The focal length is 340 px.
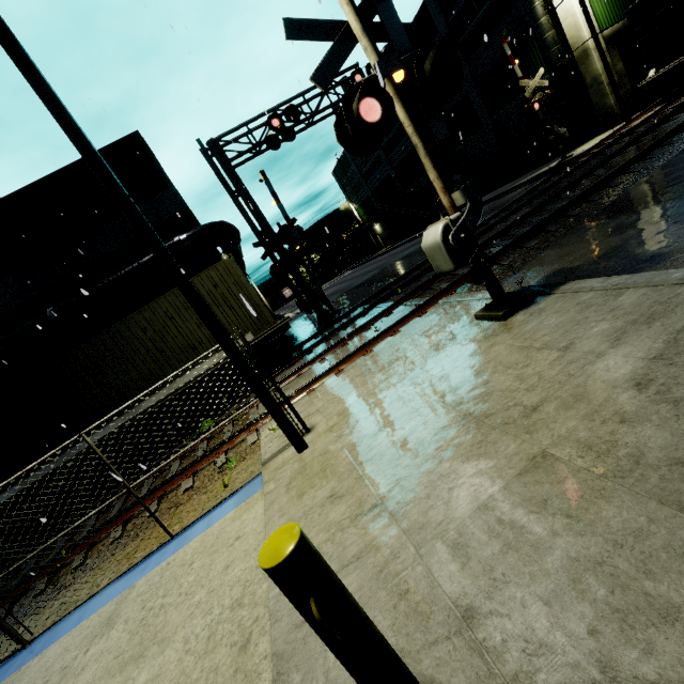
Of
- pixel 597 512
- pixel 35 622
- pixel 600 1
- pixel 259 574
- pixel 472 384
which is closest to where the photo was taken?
pixel 597 512

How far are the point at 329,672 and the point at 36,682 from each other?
4.35m

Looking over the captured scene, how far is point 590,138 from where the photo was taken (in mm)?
21922

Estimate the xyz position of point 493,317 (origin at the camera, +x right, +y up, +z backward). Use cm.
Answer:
(237, 38, -535)

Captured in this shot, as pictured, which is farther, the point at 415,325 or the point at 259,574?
the point at 415,325

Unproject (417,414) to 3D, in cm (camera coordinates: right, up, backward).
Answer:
(93, -89, -422)

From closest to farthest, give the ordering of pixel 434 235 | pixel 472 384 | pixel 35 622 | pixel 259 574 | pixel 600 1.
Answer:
pixel 259 574
pixel 472 384
pixel 434 235
pixel 35 622
pixel 600 1

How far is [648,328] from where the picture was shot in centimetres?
322

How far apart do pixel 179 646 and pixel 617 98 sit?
2818 centimetres

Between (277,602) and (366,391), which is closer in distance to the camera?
(277,602)

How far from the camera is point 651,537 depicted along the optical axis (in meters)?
1.79

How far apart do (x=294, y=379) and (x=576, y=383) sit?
7.39 meters

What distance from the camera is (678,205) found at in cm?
598

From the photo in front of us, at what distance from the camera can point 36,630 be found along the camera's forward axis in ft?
17.3

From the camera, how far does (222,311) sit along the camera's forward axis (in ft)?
36.4

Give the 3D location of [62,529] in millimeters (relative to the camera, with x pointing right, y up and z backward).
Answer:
(-6984, -4687, -8547)

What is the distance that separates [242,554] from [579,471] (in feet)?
11.6

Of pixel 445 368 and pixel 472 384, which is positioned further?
pixel 445 368

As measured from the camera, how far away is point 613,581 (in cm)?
172

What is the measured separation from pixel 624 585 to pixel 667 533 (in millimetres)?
365

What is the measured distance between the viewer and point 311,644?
2.33m

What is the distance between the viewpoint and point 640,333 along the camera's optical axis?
3213mm

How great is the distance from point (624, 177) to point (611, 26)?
18.6m
